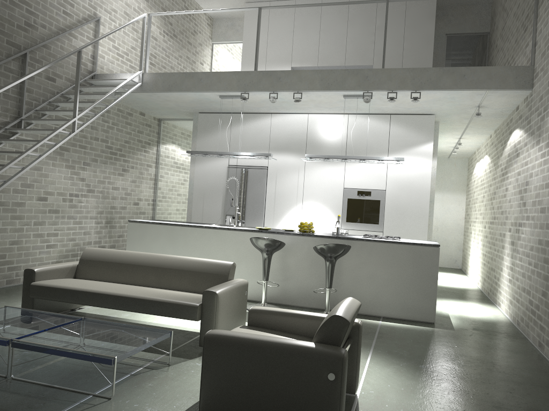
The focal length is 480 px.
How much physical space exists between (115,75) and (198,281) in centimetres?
442

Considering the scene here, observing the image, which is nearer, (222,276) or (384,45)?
(222,276)

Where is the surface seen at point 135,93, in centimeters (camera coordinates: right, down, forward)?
(-224, -181, 766)

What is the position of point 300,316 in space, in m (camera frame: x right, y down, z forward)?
(0.19, 0.80, 3.42)

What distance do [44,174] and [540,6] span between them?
22.9 feet

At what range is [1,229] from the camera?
20.5ft

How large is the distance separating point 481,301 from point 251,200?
421 centimetres

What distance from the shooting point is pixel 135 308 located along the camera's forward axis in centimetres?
429

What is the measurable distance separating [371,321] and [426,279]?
86 cm

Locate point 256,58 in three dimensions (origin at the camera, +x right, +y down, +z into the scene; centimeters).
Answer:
(-27, -217, 700)

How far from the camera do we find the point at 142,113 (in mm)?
9251

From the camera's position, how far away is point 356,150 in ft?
26.4

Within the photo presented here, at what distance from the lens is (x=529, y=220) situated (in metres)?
5.71

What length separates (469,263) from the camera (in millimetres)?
11221

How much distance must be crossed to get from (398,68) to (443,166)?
7.29 meters

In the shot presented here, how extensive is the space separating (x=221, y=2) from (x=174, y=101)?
420 cm

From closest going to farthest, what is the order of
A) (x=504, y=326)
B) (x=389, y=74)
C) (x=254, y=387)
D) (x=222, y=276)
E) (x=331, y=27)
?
(x=254, y=387)
(x=222, y=276)
(x=504, y=326)
(x=389, y=74)
(x=331, y=27)

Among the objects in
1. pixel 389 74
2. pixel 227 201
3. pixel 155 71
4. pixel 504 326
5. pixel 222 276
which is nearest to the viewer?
pixel 222 276

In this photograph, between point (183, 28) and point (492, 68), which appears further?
point (183, 28)

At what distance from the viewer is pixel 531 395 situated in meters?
3.60

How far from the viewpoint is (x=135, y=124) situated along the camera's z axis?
29.7 ft

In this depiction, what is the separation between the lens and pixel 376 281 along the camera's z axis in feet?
19.8

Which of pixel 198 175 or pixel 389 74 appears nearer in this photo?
pixel 389 74
